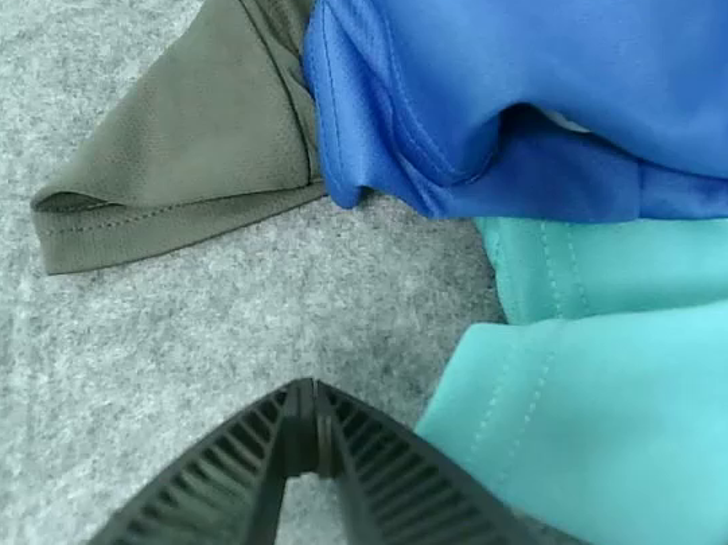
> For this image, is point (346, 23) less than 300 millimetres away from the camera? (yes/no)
Yes.
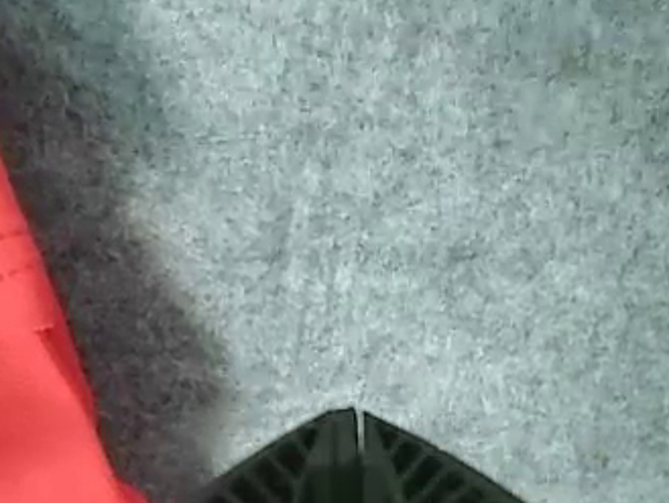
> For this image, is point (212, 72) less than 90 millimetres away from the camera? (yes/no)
No.
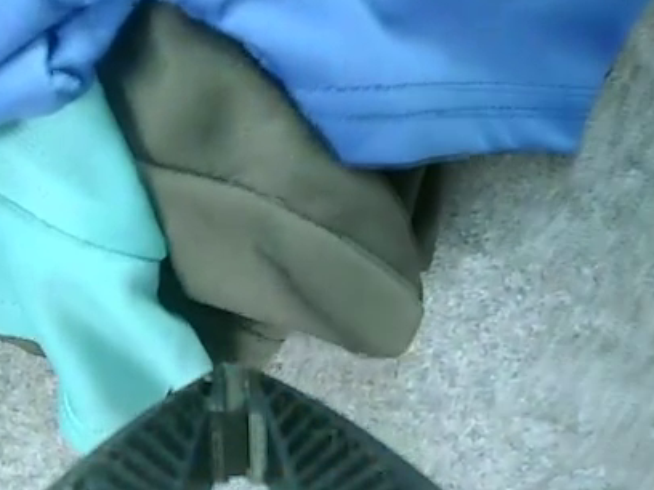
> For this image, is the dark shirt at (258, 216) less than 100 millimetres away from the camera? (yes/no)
No.
